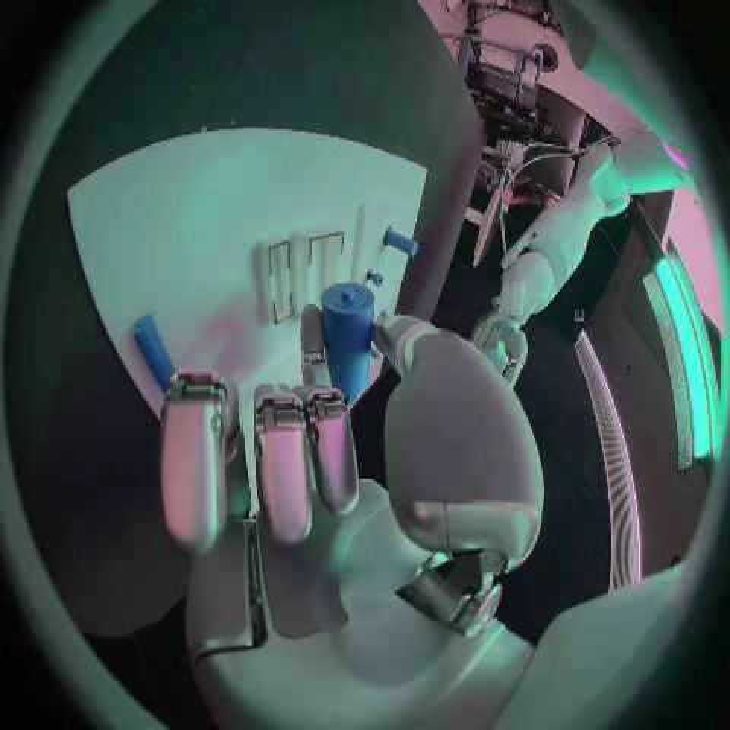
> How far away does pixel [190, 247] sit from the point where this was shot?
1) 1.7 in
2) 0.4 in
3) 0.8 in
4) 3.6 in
4
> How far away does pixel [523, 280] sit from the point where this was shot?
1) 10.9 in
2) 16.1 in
1
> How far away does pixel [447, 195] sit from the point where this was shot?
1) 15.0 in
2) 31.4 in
1
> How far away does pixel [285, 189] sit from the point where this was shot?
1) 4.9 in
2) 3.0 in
1
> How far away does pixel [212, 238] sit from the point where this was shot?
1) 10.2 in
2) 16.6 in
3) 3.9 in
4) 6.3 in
3
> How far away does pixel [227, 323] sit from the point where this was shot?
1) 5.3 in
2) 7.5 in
1
